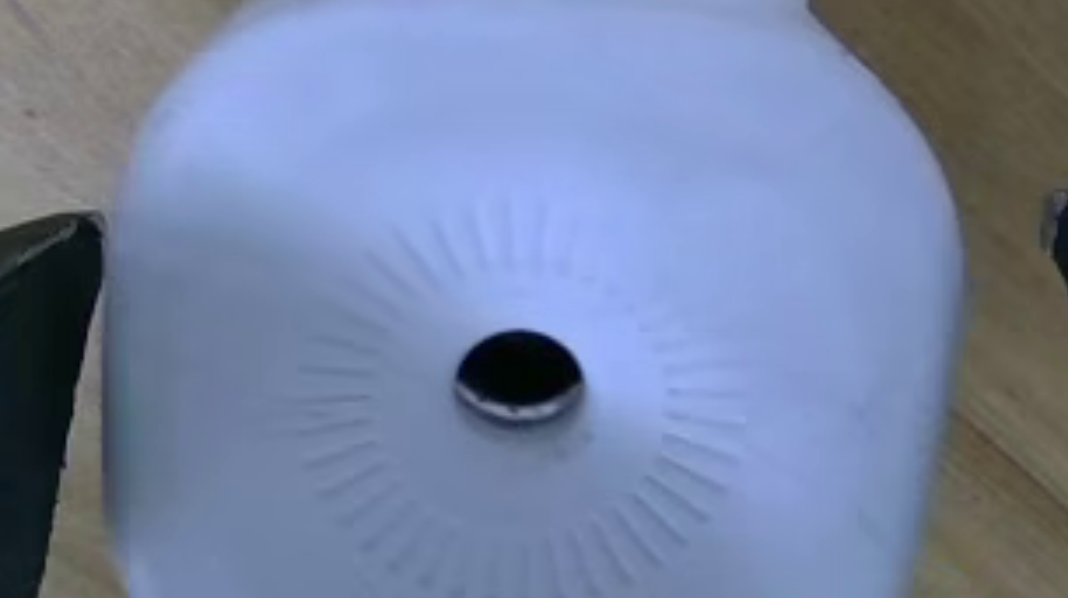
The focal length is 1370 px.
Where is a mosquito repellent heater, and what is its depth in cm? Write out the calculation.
Pixel: (541, 264)
Edges: (169, 90), (914, 132)
Size in the image = √((914 - 169)² + (132 - 90)²) = 746 px
True size ≈ 4.7 cm
Depth = focal length × true size / size in the image = 1370 × 4.7 / 746 = 8.6 cm
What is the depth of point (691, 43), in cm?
8.4
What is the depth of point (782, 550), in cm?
8.7
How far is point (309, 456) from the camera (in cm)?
8.8
